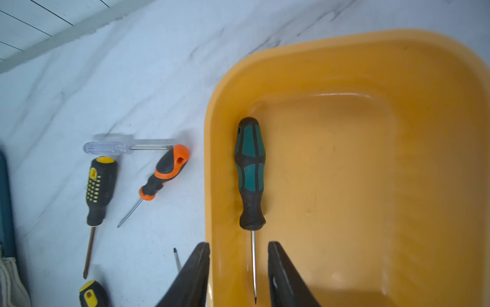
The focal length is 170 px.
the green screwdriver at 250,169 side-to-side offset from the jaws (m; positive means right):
+0.009
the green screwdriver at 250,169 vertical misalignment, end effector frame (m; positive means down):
-0.006
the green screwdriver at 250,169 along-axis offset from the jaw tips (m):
0.071
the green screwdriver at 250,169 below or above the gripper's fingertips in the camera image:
above
